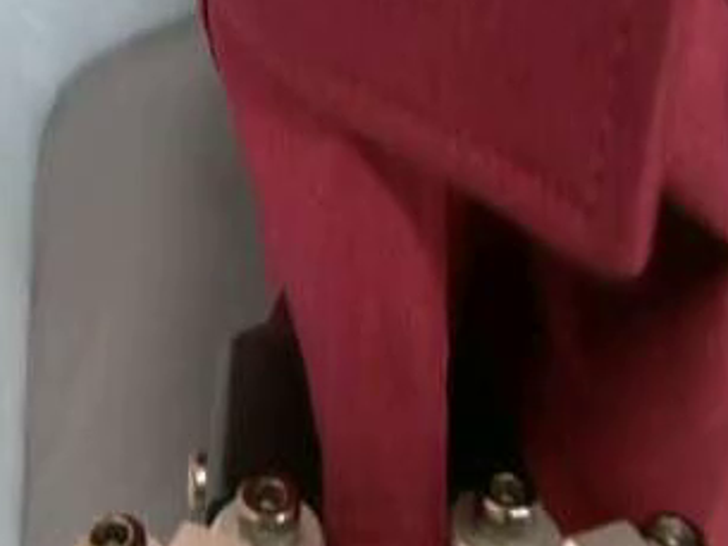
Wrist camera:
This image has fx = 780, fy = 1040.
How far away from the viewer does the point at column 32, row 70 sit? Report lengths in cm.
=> About 70.0 cm.
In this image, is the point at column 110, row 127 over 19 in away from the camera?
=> Yes.
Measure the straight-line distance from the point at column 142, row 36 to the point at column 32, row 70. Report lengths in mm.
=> About 106 mm.
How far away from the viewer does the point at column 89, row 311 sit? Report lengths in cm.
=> About 63.0 cm.
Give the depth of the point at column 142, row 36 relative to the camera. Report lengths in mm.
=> About 727 mm.
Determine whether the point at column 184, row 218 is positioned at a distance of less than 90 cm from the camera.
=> Yes.
